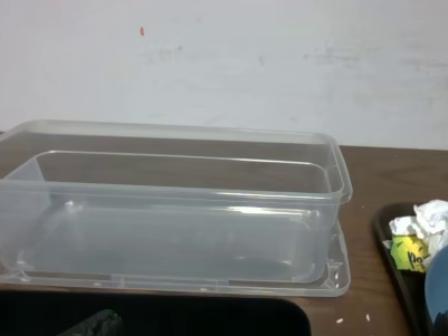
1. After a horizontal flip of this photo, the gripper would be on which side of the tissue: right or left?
right
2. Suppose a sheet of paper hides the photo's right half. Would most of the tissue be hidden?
yes
